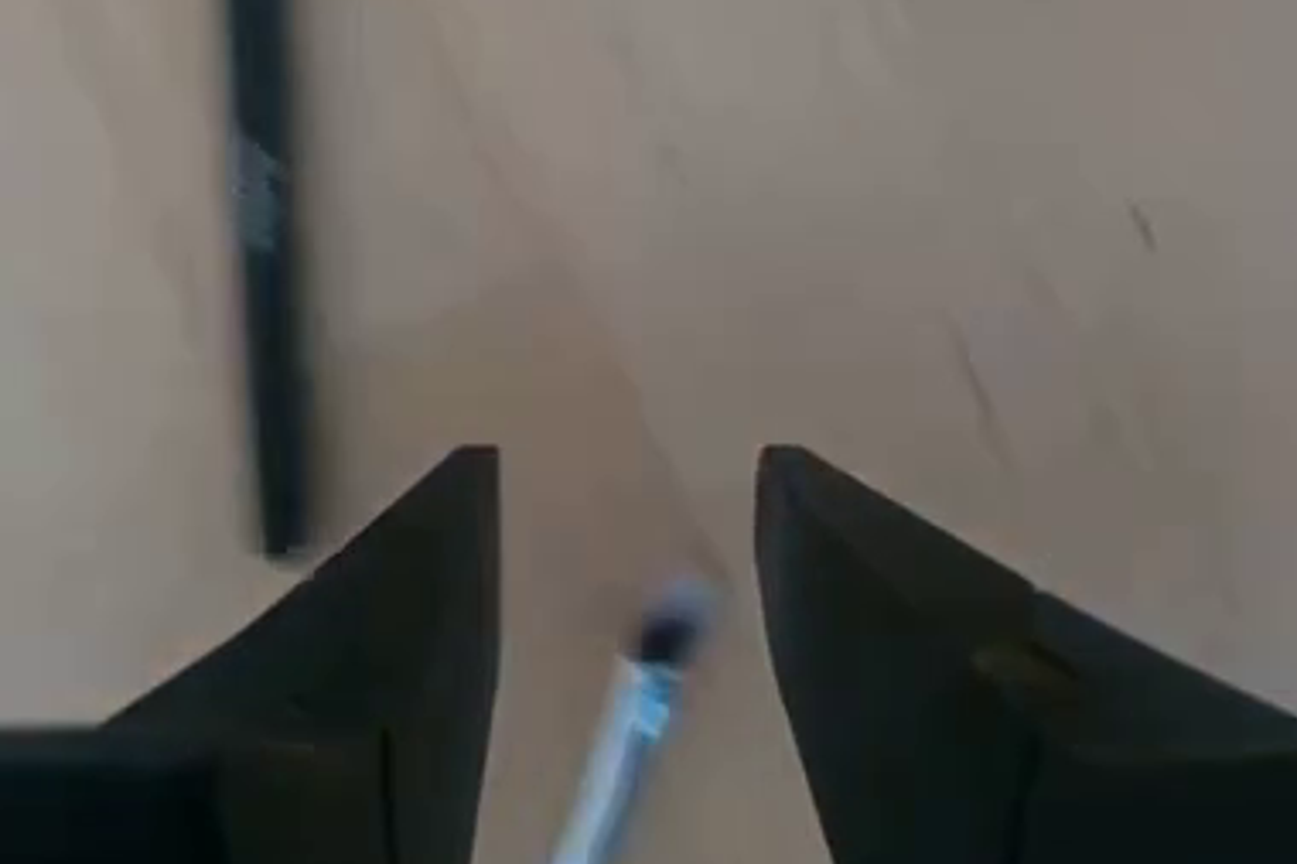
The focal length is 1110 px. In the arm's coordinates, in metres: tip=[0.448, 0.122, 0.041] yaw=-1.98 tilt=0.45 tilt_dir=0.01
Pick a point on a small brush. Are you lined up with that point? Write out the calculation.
Small brush: at (650, 667)
Going straight down, the gripper lands at: (663, 483)
Gap right in the image ≈ -0.002 m
Gap up in the image ≈ -0.024 m
Image right, in the arm's axes = (cos(yaw), sin(yaw)) = (cos(-1.98), sin(-1.98)) = (-0.398, -0.917)
Image up, in the arm's axes = (-sin(yaw), cos(yaw)) = (0.917, -0.398)
Move = gap right · image right + gap up · image up = -0.002 · (-0.398, -0.917) + (-0.024) · (0.917, -0.398) = (-0.021, 0.011) m
Target = tip + move = (0.448, 0.122) + (-0.021, 0.011) = (0.427, 0.133) m
Distance to move = √((-0.021)² + 0.011²) = 0.024 m
Lined up (within 0.02 m)? 0.024 ≥ 0.02, so no
